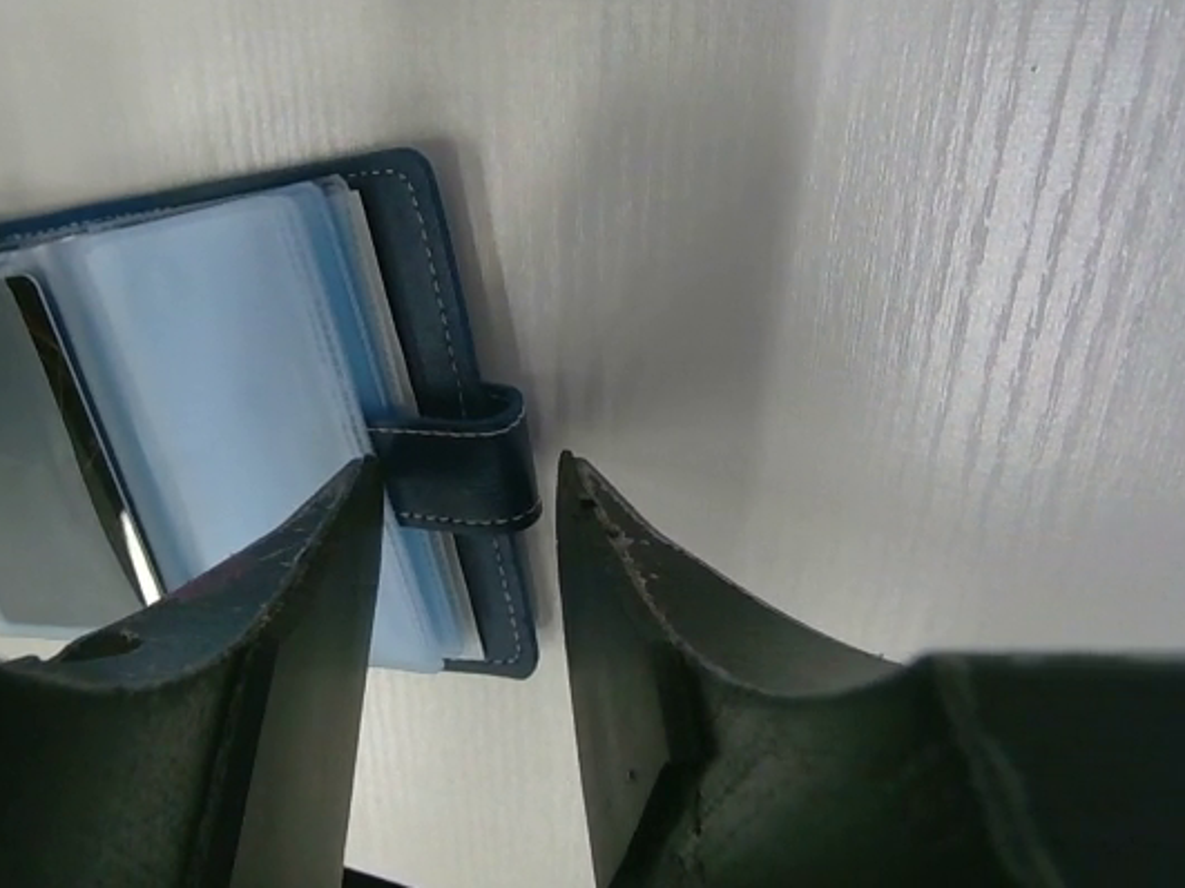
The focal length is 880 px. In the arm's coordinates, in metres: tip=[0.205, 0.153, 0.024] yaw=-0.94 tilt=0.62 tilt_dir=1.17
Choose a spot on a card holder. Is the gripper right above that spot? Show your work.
Card holder: pixel (458, 462)
Where the gripper would land: (470, 476)
Offset right in the picture ~ -0.002 m
Offset up in the picture ~ 0.002 m
Picture right, in the arm's axes = (cos(yaw), sin(yaw)) = (cos(-0.94), sin(-0.94)) = (0.590, -0.808)
Picture up, in the arm's axes = (-sin(yaw), cos(yaw)) = (0.808, 0.590)
Move = offset right * picture right + offset up * picture up = -0.002 * (0.590, -0.808) + 0.002 * (0.808, 0.590) = (0.000, 0.003) m
Target = tip + move = (0.205, 0.153) + (0.000, 0.003) = (0.205, 0.156) m
Distance to move = sqrt(0.000**2 + 0.003**2) = 0.003 m
Lined up (within 0.02 m)? 0.003 < 0.02, so yes
